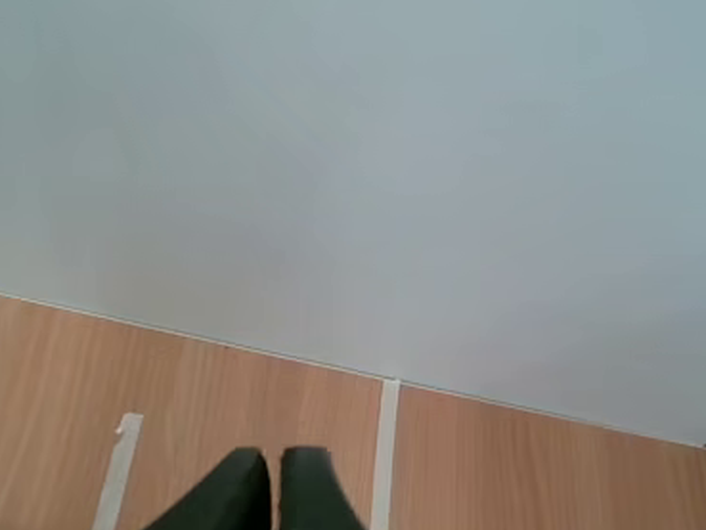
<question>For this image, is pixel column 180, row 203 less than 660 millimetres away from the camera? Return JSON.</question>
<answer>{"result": true}</answer>
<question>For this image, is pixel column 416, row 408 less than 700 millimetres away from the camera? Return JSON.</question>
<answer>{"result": true}</answer>
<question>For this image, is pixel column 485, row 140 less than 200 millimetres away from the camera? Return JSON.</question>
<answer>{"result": false}</answer>
